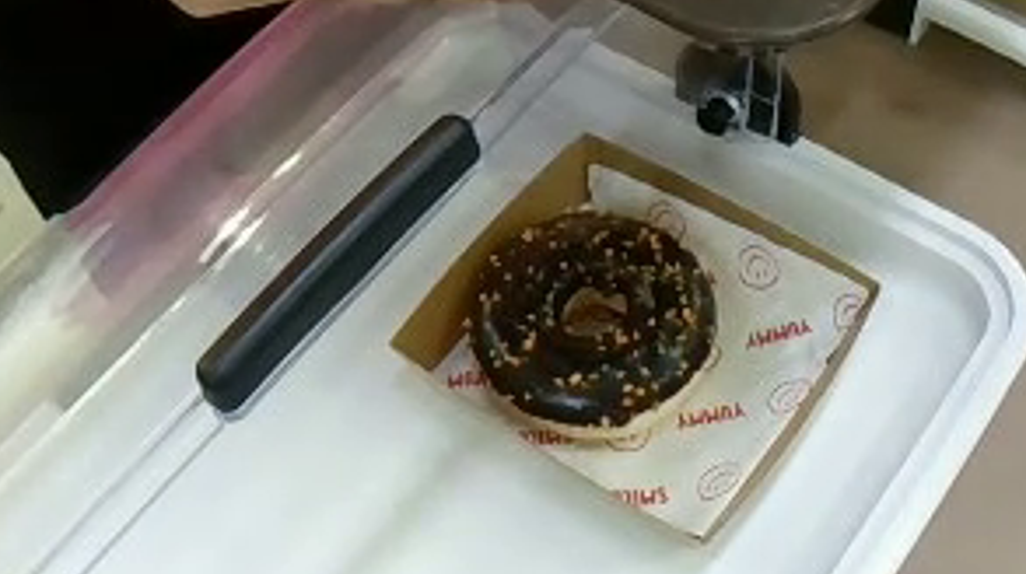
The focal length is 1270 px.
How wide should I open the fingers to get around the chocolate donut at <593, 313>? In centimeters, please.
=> 9.5 centimeters
